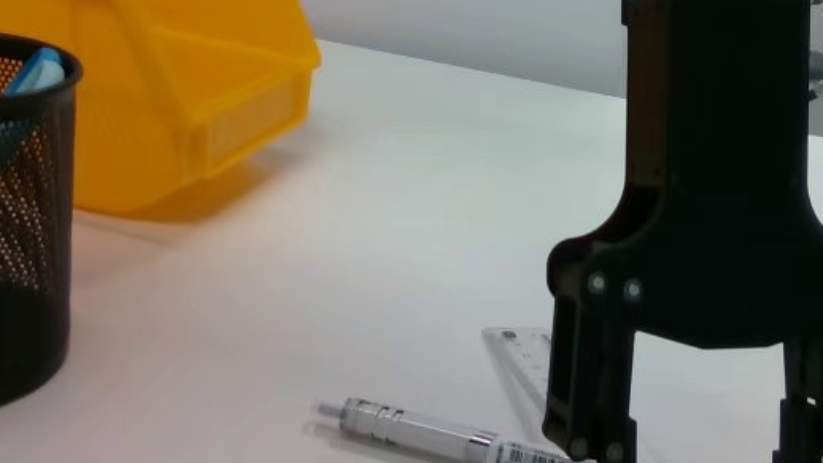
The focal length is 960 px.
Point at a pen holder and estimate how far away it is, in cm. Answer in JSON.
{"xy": [29, 126], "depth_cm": 29.4}
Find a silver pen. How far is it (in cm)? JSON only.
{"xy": [513, 460], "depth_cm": 31.3}
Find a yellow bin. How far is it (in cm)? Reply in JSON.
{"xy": [181, 18], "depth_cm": 55.1}
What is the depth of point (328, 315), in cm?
39.8
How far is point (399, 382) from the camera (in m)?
0.36
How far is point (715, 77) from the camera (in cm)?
21.8
